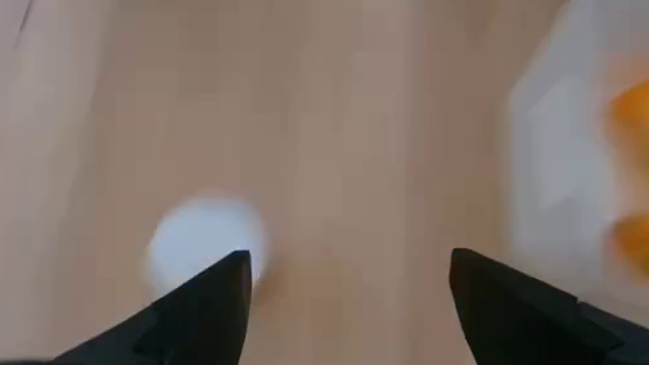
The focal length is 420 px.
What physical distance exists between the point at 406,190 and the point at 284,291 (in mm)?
91

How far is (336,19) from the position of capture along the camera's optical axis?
0.278 m

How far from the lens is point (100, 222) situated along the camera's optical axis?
0.760 feet

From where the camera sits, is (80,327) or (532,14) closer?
(80,327)

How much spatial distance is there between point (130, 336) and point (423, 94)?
0.236 m

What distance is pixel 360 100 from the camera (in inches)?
10.29

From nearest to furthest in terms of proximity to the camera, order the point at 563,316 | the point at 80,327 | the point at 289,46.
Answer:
the point at 563,316 → the point at 80,327 → the point at 289,46

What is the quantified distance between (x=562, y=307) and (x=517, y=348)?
13 mm

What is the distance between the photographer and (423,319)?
224 mm

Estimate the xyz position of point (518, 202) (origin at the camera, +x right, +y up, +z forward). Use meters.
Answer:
(0.114, -0.012, 0.245)

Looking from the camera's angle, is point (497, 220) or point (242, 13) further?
point (242, 13)

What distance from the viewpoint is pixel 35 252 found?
0.225 meters

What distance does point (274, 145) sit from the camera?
0.820 feet

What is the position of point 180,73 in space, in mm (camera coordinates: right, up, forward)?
(-90, 68, 262)

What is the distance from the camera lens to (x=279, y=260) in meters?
0.230

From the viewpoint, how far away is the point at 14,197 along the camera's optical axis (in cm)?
23.4

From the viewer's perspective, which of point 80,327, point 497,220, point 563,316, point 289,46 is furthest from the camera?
point 289,46

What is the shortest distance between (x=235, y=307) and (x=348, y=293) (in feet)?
0.485

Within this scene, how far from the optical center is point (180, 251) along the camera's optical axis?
165 mm

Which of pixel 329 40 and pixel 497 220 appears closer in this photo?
pixel 497 220

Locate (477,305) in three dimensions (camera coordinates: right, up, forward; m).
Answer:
(0.035, -0.028, 0.093)

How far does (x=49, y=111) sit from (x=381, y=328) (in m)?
0.233

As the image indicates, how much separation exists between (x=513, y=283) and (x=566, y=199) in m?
0.191
